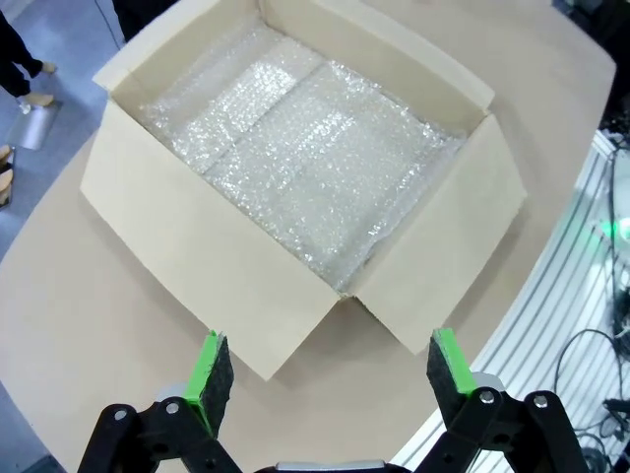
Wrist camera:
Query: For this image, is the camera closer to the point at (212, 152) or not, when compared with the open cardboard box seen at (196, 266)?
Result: no
